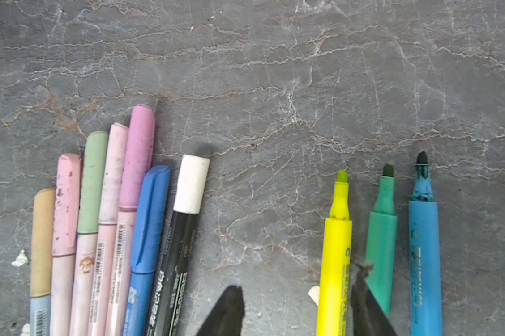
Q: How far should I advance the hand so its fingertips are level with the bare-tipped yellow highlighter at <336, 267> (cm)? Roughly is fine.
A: 5
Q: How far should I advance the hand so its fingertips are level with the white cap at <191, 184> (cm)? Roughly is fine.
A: 8
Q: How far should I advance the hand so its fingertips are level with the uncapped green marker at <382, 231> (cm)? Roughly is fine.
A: 6
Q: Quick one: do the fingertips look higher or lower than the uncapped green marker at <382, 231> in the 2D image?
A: Lower
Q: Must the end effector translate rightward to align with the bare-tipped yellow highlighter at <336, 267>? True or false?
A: True
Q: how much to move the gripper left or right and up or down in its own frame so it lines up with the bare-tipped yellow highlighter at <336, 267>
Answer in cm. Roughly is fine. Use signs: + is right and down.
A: 2, 5
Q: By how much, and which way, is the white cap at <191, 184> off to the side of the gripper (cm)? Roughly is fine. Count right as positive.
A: -6
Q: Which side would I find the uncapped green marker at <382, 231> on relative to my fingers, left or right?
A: right
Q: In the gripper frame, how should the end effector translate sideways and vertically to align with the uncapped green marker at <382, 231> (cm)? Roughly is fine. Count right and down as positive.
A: 5, 3
